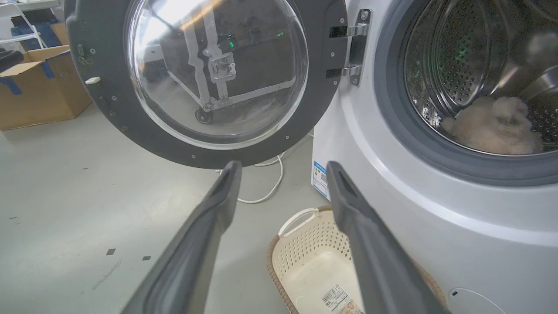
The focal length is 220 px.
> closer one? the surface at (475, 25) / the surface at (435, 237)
The surface at (435, 237)
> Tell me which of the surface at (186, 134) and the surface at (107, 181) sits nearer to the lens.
The surface at (186, 134)
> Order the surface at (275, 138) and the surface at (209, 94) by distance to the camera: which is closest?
The surface at (209, 94)
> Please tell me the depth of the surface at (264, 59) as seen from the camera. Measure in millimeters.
Around 324 millimeters
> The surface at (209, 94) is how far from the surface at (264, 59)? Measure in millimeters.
Around 103 millimeters
